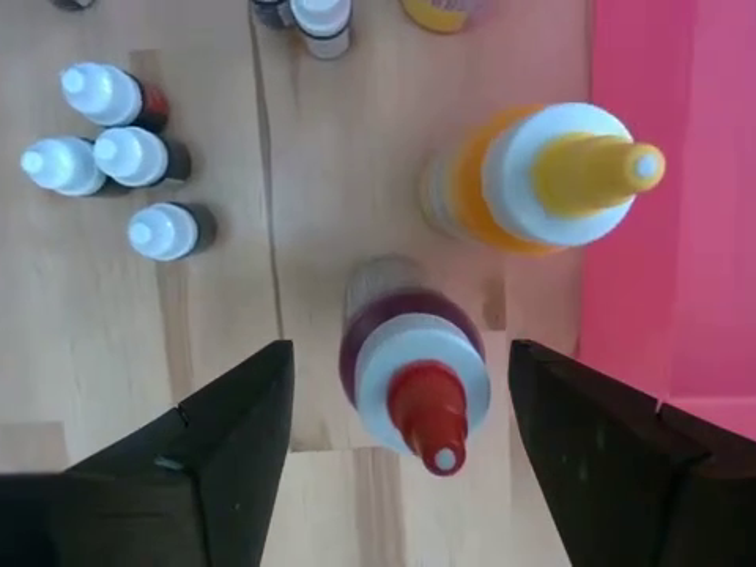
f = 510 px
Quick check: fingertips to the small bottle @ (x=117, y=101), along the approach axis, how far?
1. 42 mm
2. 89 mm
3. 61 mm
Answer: 3
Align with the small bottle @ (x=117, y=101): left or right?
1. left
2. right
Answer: 1
